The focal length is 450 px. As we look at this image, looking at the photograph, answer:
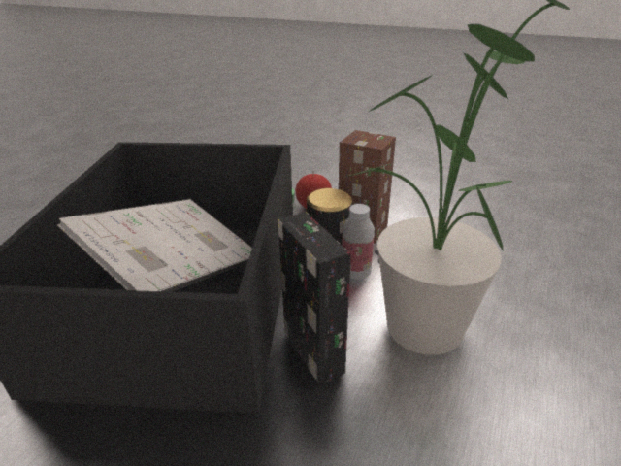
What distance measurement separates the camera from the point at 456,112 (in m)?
1.440

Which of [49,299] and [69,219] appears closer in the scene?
[49,299]

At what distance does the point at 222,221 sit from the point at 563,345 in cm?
58.5

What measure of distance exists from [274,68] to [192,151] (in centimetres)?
132.6

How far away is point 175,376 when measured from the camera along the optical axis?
0.500m

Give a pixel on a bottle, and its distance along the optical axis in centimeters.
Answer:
[359, 241], 69.3 centimeters

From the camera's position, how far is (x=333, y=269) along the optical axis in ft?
1.543

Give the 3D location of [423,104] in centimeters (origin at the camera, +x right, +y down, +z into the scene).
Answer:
(11.5, -13.1, 46.2)

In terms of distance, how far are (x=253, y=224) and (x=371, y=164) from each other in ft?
0.825

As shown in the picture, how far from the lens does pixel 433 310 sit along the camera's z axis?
536 millimetres

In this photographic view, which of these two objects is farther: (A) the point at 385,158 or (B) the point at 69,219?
(A) the point at 385,158

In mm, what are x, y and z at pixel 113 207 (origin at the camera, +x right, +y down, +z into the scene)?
(-329, -43, 755)

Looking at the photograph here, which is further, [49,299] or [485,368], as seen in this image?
[485,368]

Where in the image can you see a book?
(158, 245)

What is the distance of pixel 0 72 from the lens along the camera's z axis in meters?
1.971

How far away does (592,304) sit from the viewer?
0.675 m

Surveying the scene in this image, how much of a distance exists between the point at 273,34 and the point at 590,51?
168.6 cm

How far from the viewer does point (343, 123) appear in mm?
1360

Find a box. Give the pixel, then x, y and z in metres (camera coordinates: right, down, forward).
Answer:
[314,294], at (0.005, 0.067, 0.491)

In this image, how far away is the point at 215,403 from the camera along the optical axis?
521 millimetres
